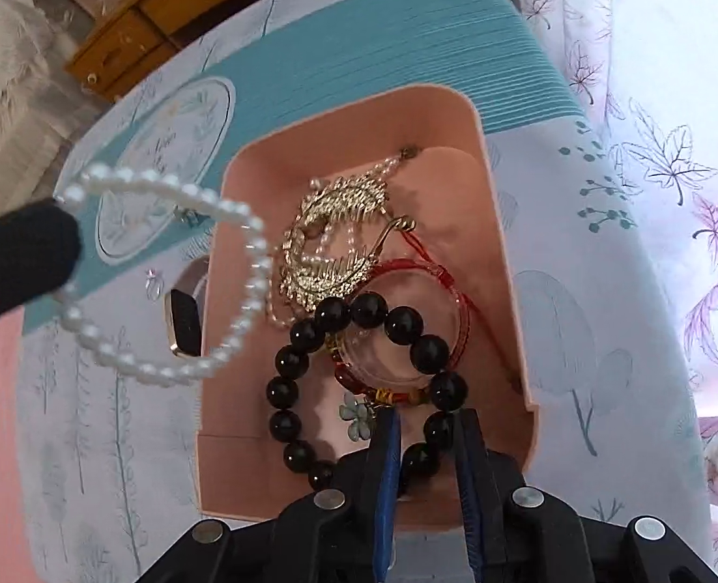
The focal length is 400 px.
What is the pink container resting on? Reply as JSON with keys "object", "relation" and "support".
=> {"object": "pink container", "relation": "on", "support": "patterned tablecloth"}
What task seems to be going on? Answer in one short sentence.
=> Grippers seem to be picking up or sorting jewelry at a pink container.
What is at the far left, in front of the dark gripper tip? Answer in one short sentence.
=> It is a bracelet of white, pearl-like beads.
Could you work out the distance between the surface at (574, 28) and the point at (330, 249)? (Unit: inches) Just the number.
=> 17.6
